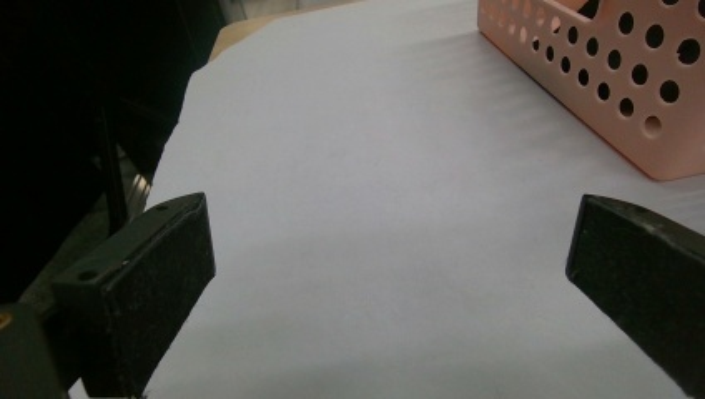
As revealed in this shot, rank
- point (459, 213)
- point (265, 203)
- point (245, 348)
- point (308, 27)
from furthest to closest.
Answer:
point (308, 27) → point (265, 203) → point (459, 213) → point (245, 348)

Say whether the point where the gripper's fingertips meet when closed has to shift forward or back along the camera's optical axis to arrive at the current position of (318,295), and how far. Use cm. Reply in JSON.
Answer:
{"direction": "forward", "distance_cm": 2.9}

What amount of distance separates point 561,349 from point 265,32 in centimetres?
36.5

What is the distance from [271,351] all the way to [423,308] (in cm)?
5.6

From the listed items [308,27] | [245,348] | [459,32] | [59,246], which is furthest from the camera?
[59,246]

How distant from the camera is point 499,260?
14.0cm

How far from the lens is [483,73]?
24.1 cm

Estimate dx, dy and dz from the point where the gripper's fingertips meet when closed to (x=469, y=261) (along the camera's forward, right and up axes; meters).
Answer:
(0.029, 0.036, -0.022)

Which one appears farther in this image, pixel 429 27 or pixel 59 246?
pixel 59 246

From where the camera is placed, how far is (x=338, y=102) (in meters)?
0.243

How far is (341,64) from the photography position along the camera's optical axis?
28.4 centimetres

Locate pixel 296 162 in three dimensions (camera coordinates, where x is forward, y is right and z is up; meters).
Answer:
(0.202, -0.031, 0.021)

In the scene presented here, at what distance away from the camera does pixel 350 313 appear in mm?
134

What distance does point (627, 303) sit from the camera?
0.072 m

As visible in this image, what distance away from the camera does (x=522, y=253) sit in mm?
140

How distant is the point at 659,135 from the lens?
0.478 feet

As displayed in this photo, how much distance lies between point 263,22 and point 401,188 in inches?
12.88

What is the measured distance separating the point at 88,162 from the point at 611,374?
1.301 meters

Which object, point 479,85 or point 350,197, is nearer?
point 350,197

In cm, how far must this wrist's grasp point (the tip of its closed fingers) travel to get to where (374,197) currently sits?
6.3

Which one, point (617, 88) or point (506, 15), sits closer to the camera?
point (617, 88)

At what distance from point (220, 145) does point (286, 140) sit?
0.043 metres

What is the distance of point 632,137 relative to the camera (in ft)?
0.519

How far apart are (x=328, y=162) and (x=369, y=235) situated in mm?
58

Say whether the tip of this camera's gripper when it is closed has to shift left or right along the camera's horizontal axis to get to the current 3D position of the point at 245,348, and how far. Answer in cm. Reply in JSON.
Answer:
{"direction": "left", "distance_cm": 4.9}

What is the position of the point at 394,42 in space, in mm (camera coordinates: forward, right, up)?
(297, 35, 130)

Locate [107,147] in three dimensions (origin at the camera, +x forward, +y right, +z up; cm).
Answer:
(100.3, -68.8, 14.8)
